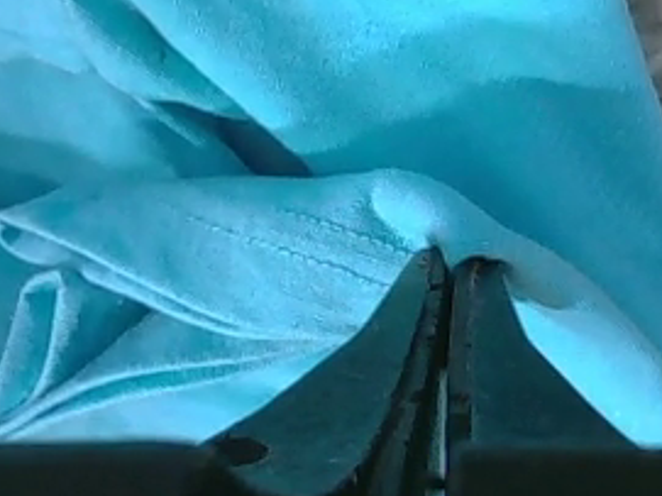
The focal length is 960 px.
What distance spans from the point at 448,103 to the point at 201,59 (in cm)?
4.4

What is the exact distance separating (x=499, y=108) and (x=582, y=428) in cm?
8.9

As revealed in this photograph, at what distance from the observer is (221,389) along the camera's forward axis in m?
0.190

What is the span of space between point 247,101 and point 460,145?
0.039 meters

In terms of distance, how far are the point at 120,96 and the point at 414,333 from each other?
0.109 metres

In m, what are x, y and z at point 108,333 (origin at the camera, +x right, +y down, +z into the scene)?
(-0.043, 0.016, 0.200)

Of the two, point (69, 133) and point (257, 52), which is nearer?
point (257, 52)

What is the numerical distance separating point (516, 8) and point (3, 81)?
11.1cm

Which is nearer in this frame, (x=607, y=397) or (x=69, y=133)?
(x=607, y=397)

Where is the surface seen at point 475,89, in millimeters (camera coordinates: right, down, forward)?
(24, -27, 161)

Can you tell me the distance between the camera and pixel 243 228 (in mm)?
166

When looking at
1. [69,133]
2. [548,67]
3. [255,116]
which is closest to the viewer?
[548,67]

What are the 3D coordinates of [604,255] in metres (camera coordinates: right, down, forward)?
(0.048, 0.001, 0.166)

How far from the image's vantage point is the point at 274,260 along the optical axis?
16.5cm

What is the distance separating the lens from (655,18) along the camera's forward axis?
154mm

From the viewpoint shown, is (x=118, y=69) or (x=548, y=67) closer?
(x=548, y=67)

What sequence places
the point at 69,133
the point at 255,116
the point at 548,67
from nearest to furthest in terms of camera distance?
the point at 548,67 → the point at 255,116 → the point at 69,133

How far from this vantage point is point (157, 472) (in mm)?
36

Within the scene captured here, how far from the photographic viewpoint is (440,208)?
0.146 meters

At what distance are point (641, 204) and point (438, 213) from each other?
4.1cm

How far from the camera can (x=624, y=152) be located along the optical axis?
0.522 feet

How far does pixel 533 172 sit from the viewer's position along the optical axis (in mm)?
164

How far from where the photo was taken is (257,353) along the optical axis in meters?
0.178
